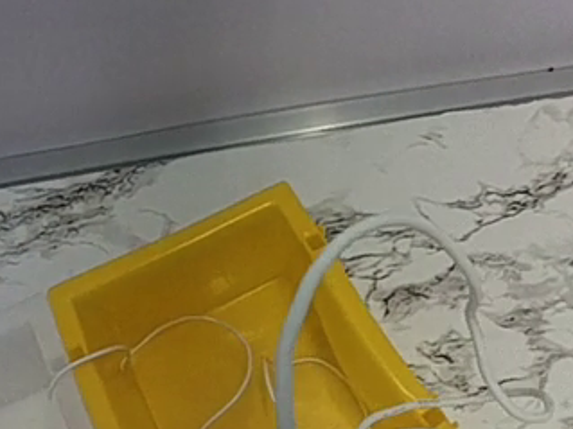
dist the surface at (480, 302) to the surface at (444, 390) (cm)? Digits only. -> 5.3
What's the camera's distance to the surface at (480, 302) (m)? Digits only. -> 0.318
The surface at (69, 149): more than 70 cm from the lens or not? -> no
